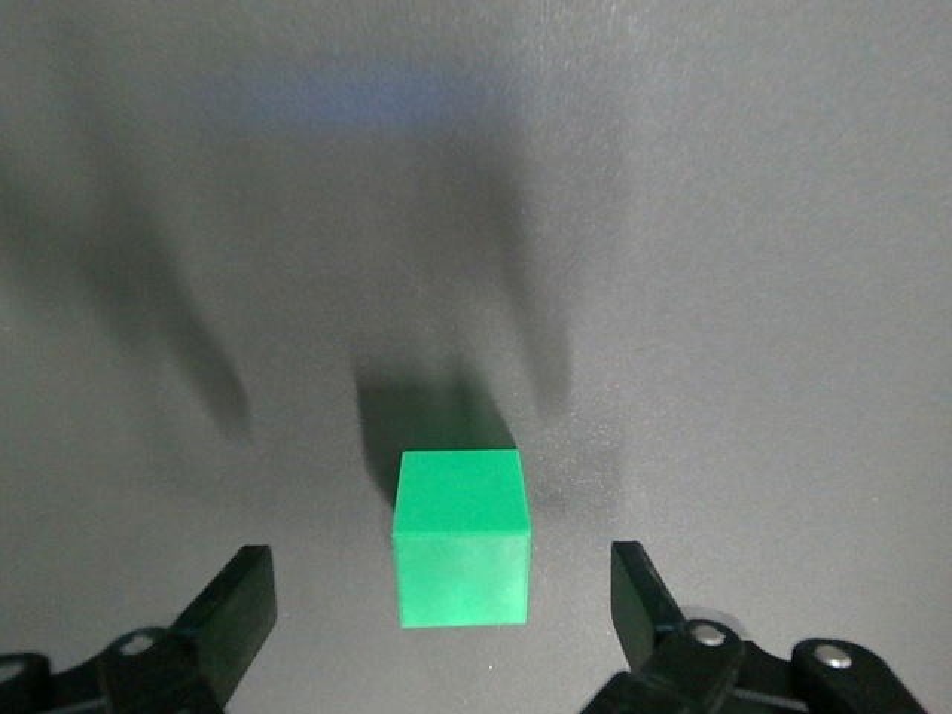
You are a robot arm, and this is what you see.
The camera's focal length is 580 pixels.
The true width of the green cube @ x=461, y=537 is 3.4 centimetres.
